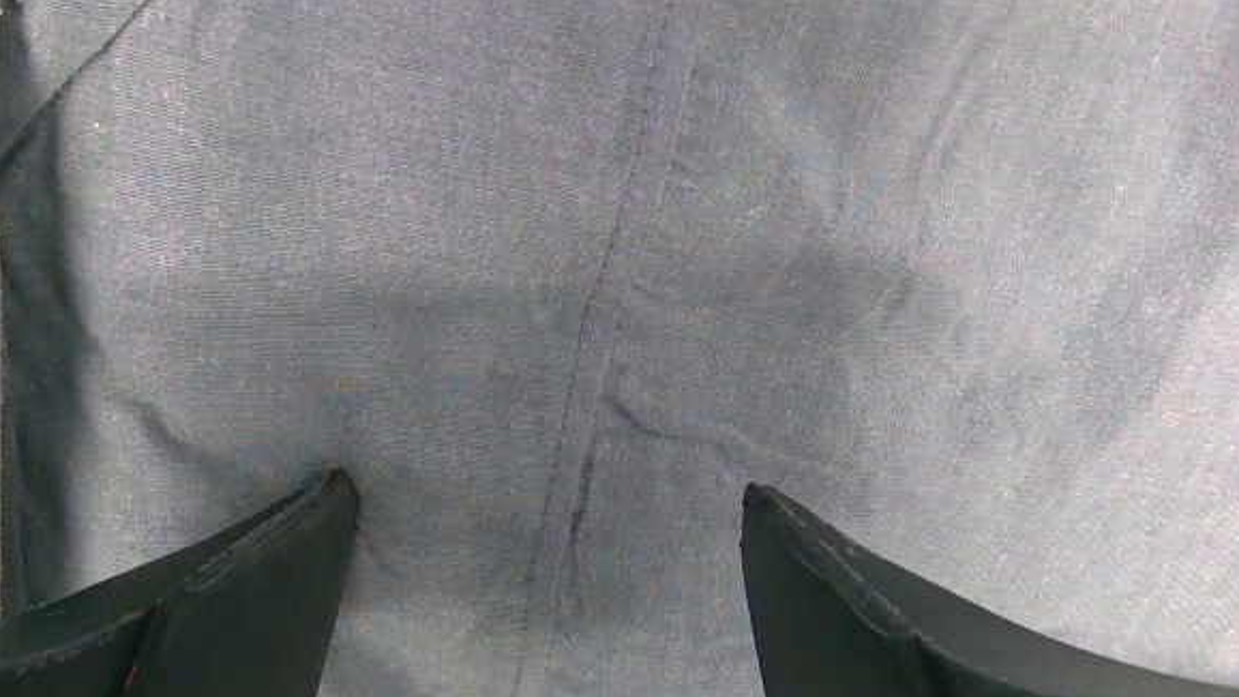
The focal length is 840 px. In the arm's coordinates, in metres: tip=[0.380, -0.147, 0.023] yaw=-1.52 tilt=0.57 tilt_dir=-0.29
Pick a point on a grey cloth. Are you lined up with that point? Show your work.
Grey cloth: at (571, 209)
Going straight down, the gripper lands at: (533, 474)
Gap right in the picture ≈ 0.007 m
Gap up in the picture ≈ 0.050 m
Picture right, in the arm's axes = (cos(yaw), sin(yaw)) = (cos(-1.52), sin(-1.52)) = (0.051, -0.999)
Picture up, in the arm's axes = (-sin(yaw), cos(yaw)) = (0.999, 0.051)
Move = gap right · picture right + gap up · picture up = 0.007 · (0.051, -0.999) + 0.050 · (0.999, 0.051) = (0.050, -0.004) m
Goal = tip + move = (0.380, -0.147) + (0.050, -0.004) = (0.430, -0.151) m
Length of the move = √(0.050² + (-0.004)²) = 0.050 m
Lined up (within 0.02 m)? 0.050 ≥ 0.02, so no
